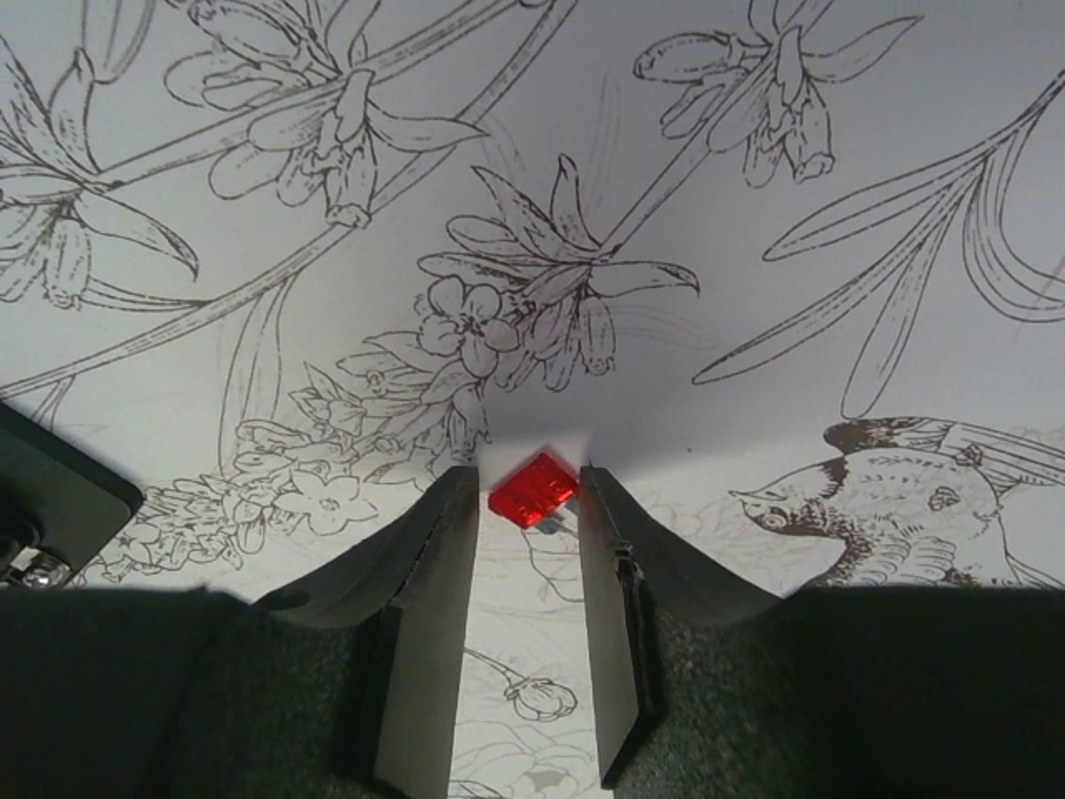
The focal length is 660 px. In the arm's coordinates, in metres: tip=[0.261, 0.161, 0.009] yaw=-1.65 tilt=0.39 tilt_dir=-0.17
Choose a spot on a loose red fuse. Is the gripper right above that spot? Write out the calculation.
Loose red fuse: at (533, 486)
Where the gripper would land: (512, 476)
Error right in the picture ≈ 0.004 m
Error up in the picture ≈ -0.003 m
Picture right, in the arm's axes = (cos(yaw), sin(yaw)) = (cos(-1.65), sin(-1.65)) = (-0.079, -0.997)
Picture up, in the arm's axes = (-sin(yaw), cos(yaw)) = (0.997, -0.079)
Move = error right × picture right + error up × picture up = 0.004 × (-0.079, -0.997) + (-0.003) × (0.997, -0.079) = (-0.003, -0.004) m
Goal = tip + move = (0.261, 0.161) + (-0.003, -0.004) = (0.258, 0.157) m
Length of the move = √((-0.003)² + (-0.004)²) = 0.005 m
Lined up (within 0.02 m)? 0.005 < 0.02, so yes
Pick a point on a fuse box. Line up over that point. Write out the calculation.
Fuse box: at (42, 490)
Where the gripper would land: (512, 476)
Error right in the picture ≈ -0.104 m
Error up in the picture ≈ 0.002 m
Picture right, in the arm's axes = (cos(yaw), sin(yaw)) = (cos(-1.65), sin(-1.65)) = (-0.079, -0.997)
Picture up, in the arm's axes = (-sin(yaw), cos(yaw)) = (0.997, -0.079)
Move = error right × picture right + error up × picture up = -0.104 × (-0.079, -0.997) + 0.002 × (0.997, -0.079) = (0.010, 0.104) m
Goal = tip + move = (0.261, 0.161) + (0.010, 0.104) = (0.271, 0.265) m
Length of the move = √(0.010² + 0.104²) = 0.104 m
Lined up already (within 0.02 m)? 0.104 ≥ 0.02, so no
